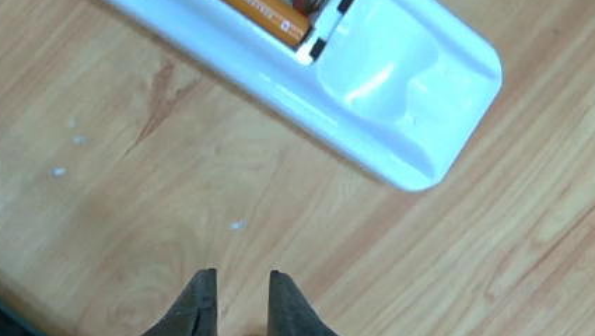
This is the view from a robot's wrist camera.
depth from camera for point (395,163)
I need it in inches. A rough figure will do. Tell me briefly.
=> The distance from the camera to point (395,163) is 7in.
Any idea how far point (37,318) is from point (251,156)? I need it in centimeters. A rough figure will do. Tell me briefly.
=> The straight-line distance between point (37,318) and point (251,156) is 8cm.
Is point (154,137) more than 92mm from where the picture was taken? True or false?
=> True
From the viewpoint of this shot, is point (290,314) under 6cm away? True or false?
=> False
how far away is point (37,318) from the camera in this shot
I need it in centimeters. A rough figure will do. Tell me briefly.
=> The distance from the camera to point (37,318) is 17cm.
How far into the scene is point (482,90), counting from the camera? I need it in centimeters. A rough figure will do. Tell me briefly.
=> Point (482,90) appears at a camera distance of 18cm.
